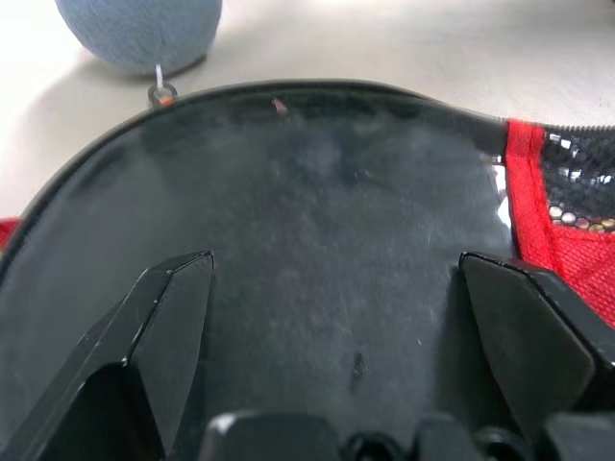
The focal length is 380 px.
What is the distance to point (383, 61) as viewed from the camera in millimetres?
185

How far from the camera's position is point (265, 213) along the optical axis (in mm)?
119

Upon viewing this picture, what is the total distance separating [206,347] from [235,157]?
66 mm

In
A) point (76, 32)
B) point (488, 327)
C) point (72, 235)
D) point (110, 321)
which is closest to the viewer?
point (110, 321)

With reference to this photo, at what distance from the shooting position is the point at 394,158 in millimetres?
128

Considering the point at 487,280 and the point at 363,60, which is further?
the point at 363,60

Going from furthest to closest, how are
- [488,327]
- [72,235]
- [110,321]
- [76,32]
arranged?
[76,32] > [72,235] > [488,327] > [110,321]

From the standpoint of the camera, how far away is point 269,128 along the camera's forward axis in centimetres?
13.9

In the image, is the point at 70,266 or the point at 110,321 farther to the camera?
the point at 70,266

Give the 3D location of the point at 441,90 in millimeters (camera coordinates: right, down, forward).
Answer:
(60, -64, 169)

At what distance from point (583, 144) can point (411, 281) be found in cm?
7.5

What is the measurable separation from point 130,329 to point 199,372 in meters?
0.037

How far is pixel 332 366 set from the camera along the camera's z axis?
0.094 metres

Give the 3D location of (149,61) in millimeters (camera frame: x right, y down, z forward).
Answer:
(-74, -81, 175)

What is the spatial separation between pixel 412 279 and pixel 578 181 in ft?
0.203

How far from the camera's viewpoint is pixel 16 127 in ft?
0.582

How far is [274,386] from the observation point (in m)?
0.092

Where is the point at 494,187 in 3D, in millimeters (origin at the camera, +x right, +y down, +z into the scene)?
(59, -15, 119)

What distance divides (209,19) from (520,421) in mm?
193

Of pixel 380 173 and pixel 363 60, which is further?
pixel 363 60

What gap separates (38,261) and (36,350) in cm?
2.7

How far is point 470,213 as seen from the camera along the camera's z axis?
0.378 ft

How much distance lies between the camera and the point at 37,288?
104 millimetres
